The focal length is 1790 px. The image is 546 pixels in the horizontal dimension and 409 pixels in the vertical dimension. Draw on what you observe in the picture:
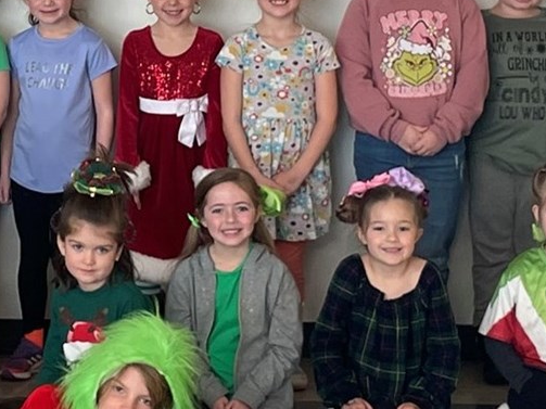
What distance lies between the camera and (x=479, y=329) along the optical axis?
4.74 meters

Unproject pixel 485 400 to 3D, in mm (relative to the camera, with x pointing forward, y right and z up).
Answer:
(4825, 564, -522)

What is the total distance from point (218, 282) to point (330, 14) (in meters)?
1.19

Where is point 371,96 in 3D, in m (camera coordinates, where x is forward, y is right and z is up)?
(4.90, 0.27, 0.30)

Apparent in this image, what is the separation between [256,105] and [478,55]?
625mm

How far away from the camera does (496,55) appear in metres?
5.03

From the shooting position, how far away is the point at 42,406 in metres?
3.58

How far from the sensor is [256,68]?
4.86 meters

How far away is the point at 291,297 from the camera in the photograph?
13.9 feet

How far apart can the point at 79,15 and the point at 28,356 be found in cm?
99

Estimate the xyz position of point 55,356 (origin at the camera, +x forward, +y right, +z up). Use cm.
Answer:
(407, -50, -35)

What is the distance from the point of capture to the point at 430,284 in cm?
424

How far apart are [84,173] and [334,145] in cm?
124

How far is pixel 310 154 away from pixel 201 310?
0.79 metres

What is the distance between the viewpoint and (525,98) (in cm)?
502

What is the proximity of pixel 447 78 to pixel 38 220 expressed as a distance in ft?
3.94

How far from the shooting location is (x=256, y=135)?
192 inches

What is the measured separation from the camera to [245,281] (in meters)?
4.24
